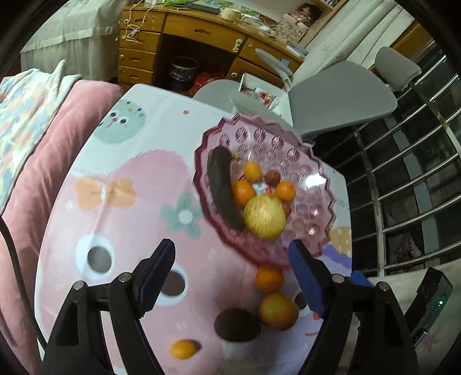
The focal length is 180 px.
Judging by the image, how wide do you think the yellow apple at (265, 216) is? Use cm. 5.7 cm
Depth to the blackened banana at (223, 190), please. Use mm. 223 mm
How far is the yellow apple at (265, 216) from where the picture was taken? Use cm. 22.5 cm
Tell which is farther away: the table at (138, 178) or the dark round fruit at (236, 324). the table
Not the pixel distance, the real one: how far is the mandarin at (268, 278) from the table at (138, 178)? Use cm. 25.8 cm
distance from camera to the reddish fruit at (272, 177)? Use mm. 330 mm
